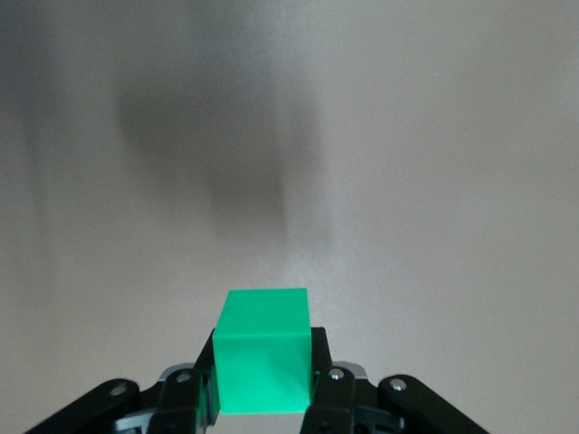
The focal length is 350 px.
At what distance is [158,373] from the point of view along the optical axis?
272 millimetres

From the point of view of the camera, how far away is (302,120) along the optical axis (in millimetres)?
255

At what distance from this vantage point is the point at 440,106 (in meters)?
0.256

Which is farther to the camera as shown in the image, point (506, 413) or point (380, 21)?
point (506, 413)

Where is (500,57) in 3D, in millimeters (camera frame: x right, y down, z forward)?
(153, -118, 254)

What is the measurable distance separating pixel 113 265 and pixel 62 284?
0.137 feet

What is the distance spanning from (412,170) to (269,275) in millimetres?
133

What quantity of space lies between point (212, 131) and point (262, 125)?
0.037m

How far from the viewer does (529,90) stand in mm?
257

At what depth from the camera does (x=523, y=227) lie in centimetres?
26.7

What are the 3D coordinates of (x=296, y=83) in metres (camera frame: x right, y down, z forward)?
(0.003, -0.097, 0.252)

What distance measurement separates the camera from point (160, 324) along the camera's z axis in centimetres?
26.8

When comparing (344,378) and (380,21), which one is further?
(380,21)

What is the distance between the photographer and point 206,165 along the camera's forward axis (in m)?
0.257

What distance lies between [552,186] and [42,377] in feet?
1.378

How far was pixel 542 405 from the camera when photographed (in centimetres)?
28.3

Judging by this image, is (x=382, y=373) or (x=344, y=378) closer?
(x=344, y=378)

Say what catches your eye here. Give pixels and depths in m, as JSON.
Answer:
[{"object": "green cube", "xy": [264, 350], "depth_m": 0.125}]
